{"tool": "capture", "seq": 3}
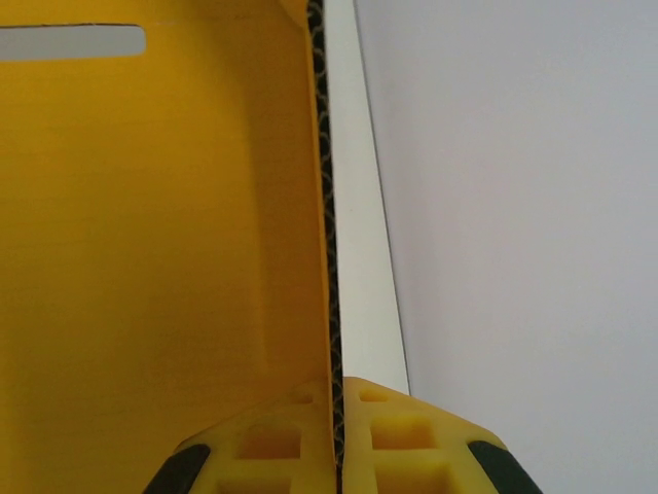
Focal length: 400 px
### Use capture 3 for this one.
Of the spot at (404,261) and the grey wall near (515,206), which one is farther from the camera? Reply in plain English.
Depth comparison of the grey wall near (515,206) and the spot at (404,261): the farther is the spot at (404,261).

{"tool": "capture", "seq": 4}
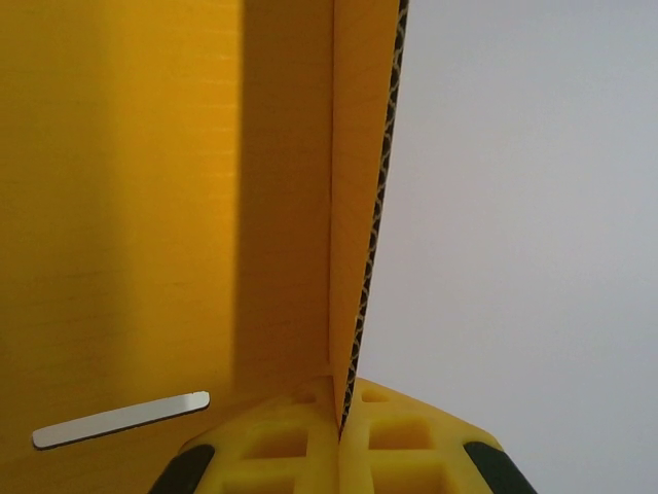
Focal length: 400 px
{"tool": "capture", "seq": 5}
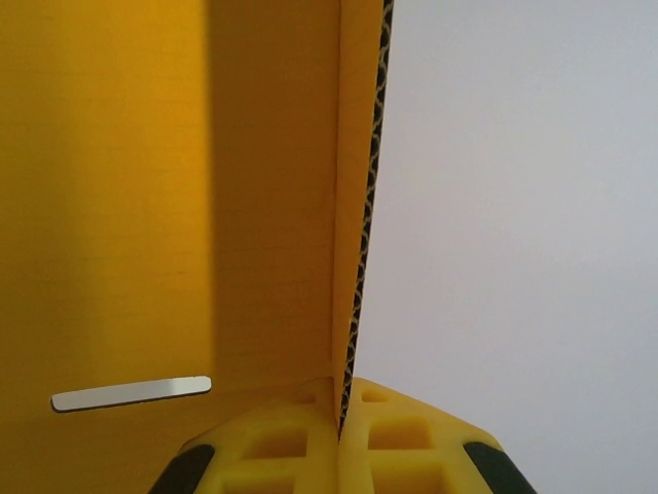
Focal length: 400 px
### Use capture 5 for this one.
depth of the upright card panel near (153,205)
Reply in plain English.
The z-distance from the camera to the upright card panel near (153,205) is 9.1 centimetres.

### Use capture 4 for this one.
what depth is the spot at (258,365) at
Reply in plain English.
The spot at (258,365) sits 10.4 centimetres from the camera.

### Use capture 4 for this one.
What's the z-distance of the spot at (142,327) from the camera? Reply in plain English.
The spot at (142,327) appears at a camera distance of 9.2 centimetres.

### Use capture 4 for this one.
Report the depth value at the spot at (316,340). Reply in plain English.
The scene depth at the spot at (316,340) is 10.7 centimetres.

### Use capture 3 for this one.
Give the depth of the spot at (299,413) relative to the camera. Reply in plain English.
Measured from the camera, the spot at (299,413) is 7.4 centimetres away.

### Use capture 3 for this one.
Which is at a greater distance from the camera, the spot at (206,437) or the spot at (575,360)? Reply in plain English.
For the spot at (206,437) versus the spot at (575,360), the deeper object is the spot at (575,360).

